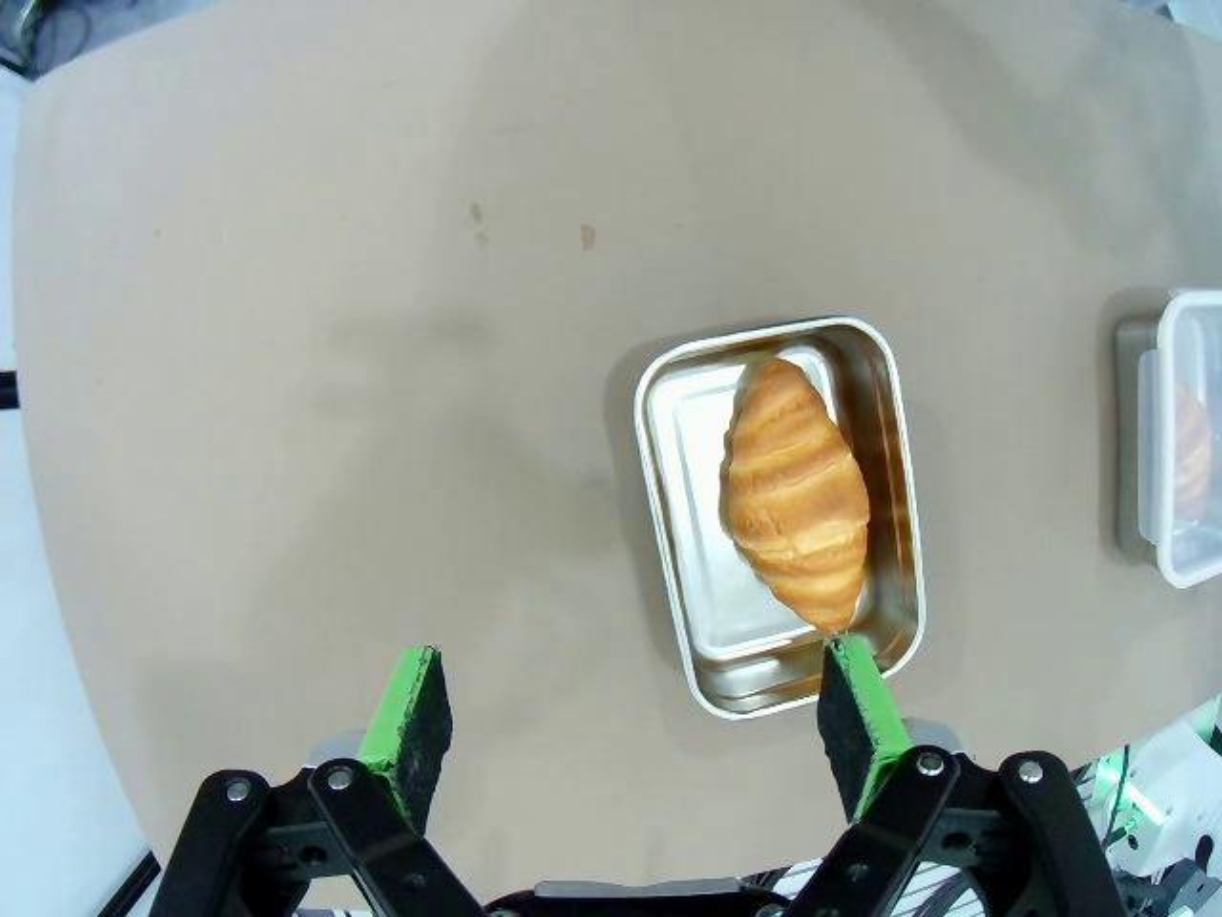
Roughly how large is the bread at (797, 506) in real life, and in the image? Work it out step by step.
True span ≈ 12.4 cm
Edges: (797, 367), (797, 612)
Span in pixels = 612 − 367 = 245 px
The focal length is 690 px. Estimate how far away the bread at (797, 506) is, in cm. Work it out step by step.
Distance = focal length × true span / span in pixels = 690 × 12.4 / 245 = 34.9 cm
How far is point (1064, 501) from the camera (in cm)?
38.2
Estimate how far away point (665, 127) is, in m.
0.34
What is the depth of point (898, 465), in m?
0.32
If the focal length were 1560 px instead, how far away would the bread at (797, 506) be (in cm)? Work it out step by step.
Distance = focal length × true span / span in pixels = 1560 × 12.4 / 245 = 79.0 cm
